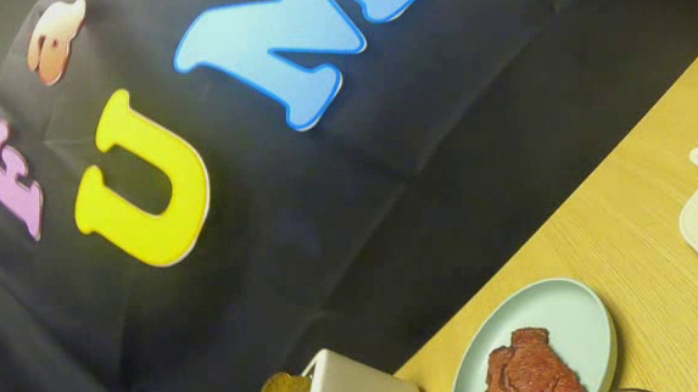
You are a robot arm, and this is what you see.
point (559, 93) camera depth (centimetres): 45.1
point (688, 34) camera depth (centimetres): 36.3
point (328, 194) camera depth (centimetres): 57.1
